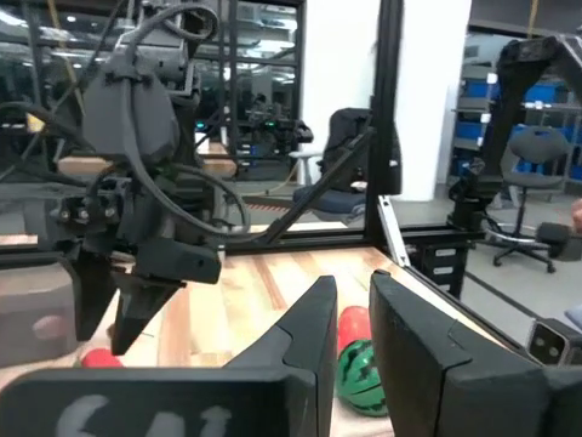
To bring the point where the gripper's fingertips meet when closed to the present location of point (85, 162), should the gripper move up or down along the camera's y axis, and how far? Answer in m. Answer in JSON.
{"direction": "up", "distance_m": 0.274}

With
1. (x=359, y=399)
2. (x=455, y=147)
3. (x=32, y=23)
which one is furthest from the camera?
(x=455, y=147)

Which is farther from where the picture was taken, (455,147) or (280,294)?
(455,147)

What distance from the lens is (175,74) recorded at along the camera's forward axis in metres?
0.351

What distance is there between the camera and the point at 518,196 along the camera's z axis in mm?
3369

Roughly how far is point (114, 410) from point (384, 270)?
2.245 feet

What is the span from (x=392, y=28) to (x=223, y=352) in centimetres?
62.6

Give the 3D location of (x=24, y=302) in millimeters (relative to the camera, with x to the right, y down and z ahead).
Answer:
(-258, 82, 393)

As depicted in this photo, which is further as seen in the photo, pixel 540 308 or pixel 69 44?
pixel 69 44

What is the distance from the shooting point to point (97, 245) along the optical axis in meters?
0.330

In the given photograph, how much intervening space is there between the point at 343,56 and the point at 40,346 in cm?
421.5

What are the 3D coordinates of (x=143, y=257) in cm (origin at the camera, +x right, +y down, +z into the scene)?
(-11.2, 3.0, 30.6)

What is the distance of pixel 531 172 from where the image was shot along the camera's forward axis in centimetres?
319.3

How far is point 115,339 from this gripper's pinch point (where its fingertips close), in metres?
0.288

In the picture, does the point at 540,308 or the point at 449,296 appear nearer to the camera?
the point at 449,296

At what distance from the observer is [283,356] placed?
0.062 meters

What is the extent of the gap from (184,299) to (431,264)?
53.7 cm

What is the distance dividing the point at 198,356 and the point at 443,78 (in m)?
4.416

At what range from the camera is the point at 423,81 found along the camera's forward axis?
411.1 centimetres

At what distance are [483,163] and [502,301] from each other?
2.004m

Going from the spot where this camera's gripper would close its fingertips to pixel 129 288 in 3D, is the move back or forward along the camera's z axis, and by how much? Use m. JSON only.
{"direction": "forward", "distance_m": 0.216}

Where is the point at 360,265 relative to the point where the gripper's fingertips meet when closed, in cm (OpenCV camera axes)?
(11.1, 6.5, 59.9)

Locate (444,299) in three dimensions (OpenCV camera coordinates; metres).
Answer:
(0.235, 0.123, 0.585)

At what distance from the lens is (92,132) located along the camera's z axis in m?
0.276

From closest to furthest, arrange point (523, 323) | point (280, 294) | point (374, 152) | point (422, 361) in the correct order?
point (422, 361)
point (280, 294)
point (374, 152)
point (523, 323)

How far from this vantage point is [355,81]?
4180mm

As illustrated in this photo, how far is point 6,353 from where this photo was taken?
15.67 inches
